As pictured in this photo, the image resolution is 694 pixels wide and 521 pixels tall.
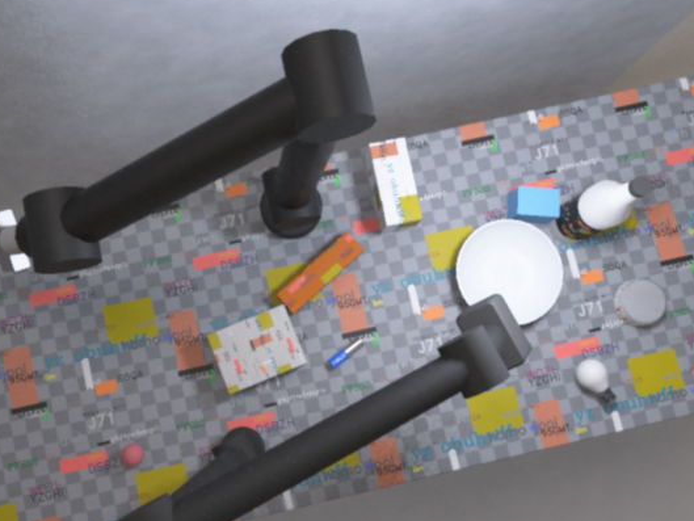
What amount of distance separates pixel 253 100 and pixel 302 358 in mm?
596

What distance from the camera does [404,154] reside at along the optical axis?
1.35m

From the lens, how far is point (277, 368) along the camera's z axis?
130.9 centimetres

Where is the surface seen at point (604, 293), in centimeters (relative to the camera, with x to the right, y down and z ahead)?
(47.9, 6.1, 143.7)

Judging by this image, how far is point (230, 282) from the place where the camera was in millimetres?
1384

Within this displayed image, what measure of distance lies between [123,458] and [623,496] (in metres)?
1.51

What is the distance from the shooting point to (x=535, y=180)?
4.786 feet

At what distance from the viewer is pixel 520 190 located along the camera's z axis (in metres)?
1.38

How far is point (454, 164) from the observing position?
57.12 inches

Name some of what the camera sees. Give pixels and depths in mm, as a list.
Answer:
- box [320,273]: 1361 mm
- can [640,302]: 1403 mm
- battery [347,352]: 1361 mm

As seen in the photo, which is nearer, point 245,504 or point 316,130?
point 245,504

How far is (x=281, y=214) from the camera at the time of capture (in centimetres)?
126.6

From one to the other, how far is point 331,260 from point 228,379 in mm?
282

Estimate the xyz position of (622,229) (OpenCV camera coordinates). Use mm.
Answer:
(520, -60, 1458)

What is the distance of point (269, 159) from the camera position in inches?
83.33

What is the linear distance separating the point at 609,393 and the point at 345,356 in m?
0.48
